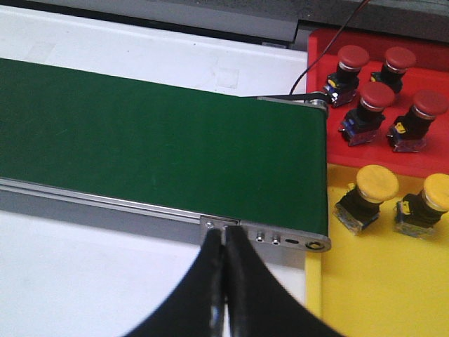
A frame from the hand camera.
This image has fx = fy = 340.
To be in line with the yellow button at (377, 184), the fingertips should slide 13.9 cm to the right.
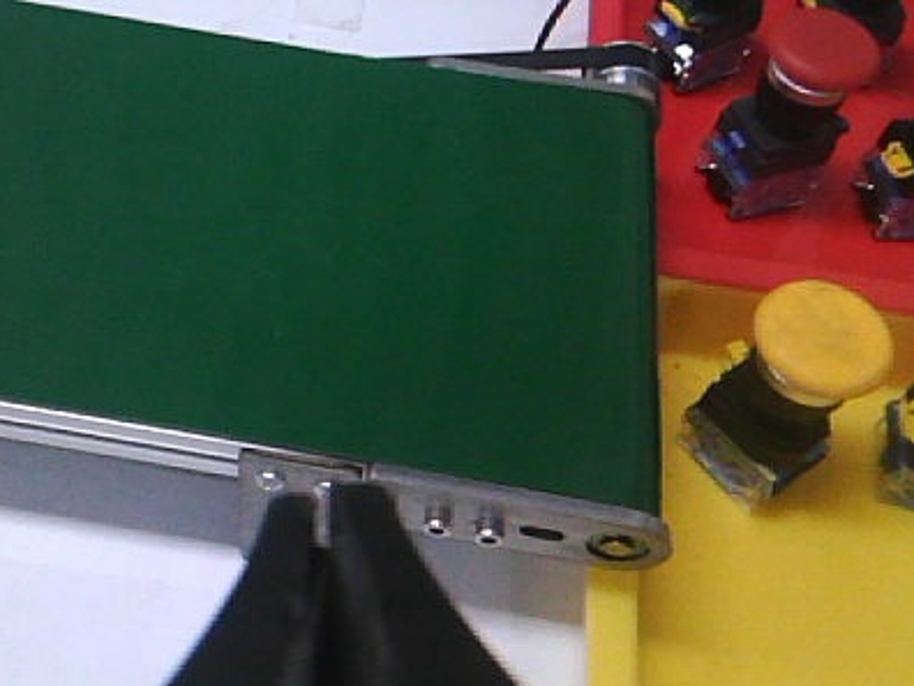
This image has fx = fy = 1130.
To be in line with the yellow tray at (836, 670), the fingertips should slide 15.0 cm to the right.
